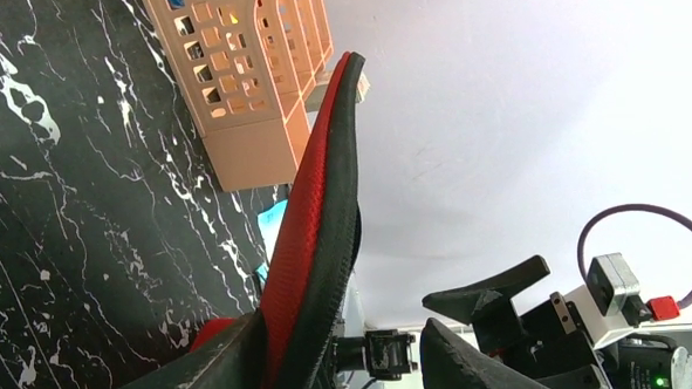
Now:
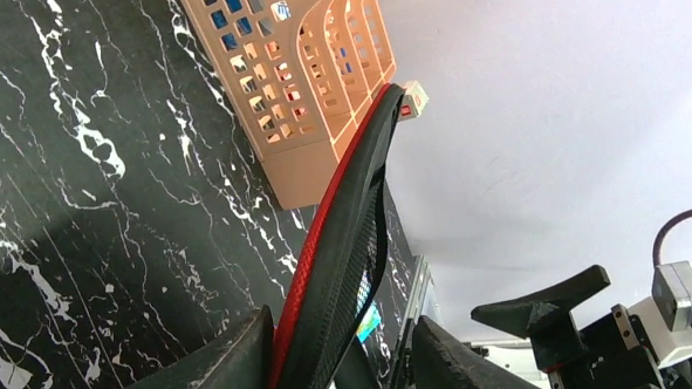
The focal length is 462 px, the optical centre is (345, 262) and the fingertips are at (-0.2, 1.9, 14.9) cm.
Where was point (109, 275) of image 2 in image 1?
[44, 260]
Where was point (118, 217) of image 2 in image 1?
[53, 191]
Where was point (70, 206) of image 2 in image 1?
out of view
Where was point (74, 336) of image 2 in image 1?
[4, 334]
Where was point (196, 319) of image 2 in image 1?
[139, 310]
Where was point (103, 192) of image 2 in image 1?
[35, 160]
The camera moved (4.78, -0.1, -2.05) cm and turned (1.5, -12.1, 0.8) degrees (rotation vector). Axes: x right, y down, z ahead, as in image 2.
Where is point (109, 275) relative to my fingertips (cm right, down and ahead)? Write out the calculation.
Same point in image 1: (44, 260)
Lens distortion: small
Corrected for the turn = (44, 260) rotated by (-1.5, 12.1, -0.8) degrees = (168, 275)
Parallax in x = 168 - 109 = 59 px
Pixels from centre = 168 - 345 = -177 px
Depth = (focal length × move right - pixels from centre × move ahead) / parallax = (462 × 4.78 - (-177) × (-2.05)) / 59 = (2208.36 - 362.85) / 59 = 1845.51 / 59 = 31.3 cm
Right of the camera ≈ -16.1 cm
Down from the camera ≈ 1.0 cm
From the fingertips = (right, down, depth) - fingertips = (-16.1, 1.0, 31.3) - (-0.2, 1.9, 14.9) = (-15.9, -0.9, 16.4) cm
Would the fingertips close on that exact spot? no
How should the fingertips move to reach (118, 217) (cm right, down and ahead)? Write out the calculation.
Same point in image 1: (53, 191)
Lens distortion: small
Corrected for the turn = (53, 191) rotated by (-1.5, 12.1, -0.8) degrees = (175, 213)
Parallax in x = 175 - 118 = 57 px
Pixels from centre = 175 - 345 = -170 px
Depth = (focal length × move right - pixels from centre × move ahead) / parallax = (462 × 4.78 - (-170) × (-2.05)) / 57 = (2208.36 - 348.5) / 57 = 1859.86 / 57 = 32.6 cm
Right of the camera = (x - centre x) × depth / focal length = (118 - 345) × 32.6 / 462 = -16.0 cm
Down from the camera = (y - centre y) × depth / focal length = (217 - 262) × 32.6 / 462 = -3.2 cm
From the fingertips = (right, down, depth) - fingertips = (-16.0, -3.2, 32.6) - (-0.2, 1.9, 14.9) = (-15.8, -5.1, 17.7) cm
Would the fingertips close on that exact spot? no
